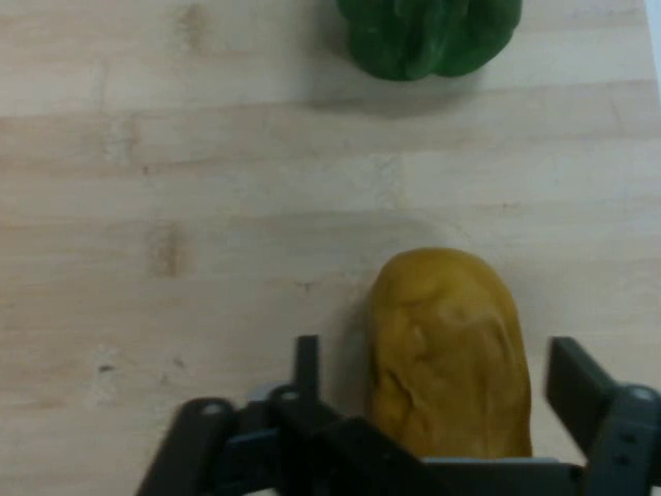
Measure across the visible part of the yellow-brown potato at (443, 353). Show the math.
Real size: about 4.4 cm
Opposite edges: (373, 353), (524, 353)
Size in the image = 524 - 373 = 151 px
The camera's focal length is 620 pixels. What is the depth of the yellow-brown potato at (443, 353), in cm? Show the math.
Depth = focal length * real size / size in the image = 620 * 4.4 / 151 = 18.1 cm
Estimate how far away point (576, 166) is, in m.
0.246
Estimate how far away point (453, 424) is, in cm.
17.7
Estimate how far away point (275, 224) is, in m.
0.246
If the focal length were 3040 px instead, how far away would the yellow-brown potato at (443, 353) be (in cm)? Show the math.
Depth = focal length * real size / size in the image = 3040 * 4.4 / 151 = 88.6 cm
